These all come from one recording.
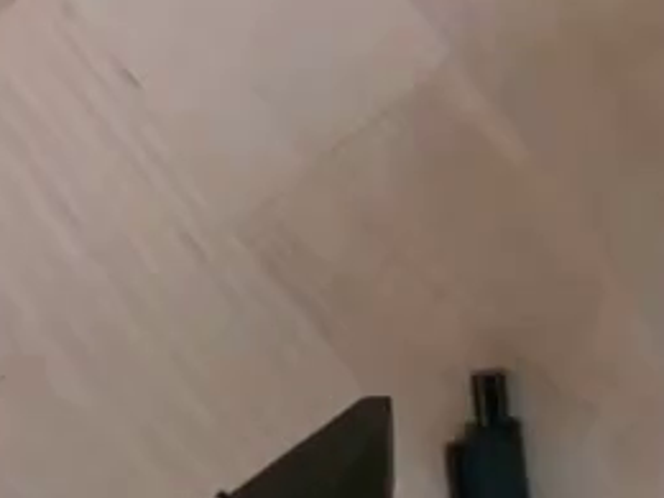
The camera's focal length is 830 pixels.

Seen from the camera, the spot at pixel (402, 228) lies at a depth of 0.137 meters.
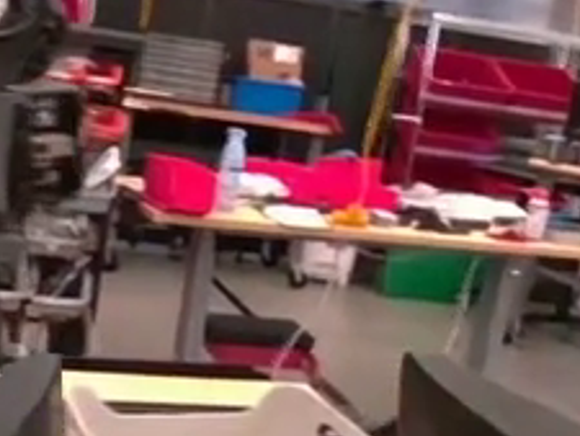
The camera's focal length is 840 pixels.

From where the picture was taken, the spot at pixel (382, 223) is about 2.646 meters away.
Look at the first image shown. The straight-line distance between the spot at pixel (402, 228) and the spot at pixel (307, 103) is 0.026 meters.
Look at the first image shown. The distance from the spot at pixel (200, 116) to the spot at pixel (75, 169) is 0.022 meters.
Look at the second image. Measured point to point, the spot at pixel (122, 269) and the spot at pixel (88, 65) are 2.057 meters apart.
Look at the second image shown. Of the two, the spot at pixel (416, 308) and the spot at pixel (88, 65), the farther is the spot at pixel (416, 308).
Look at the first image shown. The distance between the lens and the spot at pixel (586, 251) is 0.134 meters.
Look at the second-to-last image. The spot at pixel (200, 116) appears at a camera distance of 0.141 meters.
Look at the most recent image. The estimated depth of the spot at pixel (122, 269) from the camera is 4.071 meters.
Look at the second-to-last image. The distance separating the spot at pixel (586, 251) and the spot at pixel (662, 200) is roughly 0.015 meters.
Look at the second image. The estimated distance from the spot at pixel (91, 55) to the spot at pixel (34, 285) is 0.630 meters.
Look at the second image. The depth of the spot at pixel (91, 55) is 2.175 meters.
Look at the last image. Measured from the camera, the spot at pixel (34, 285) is 2.147 meters away.
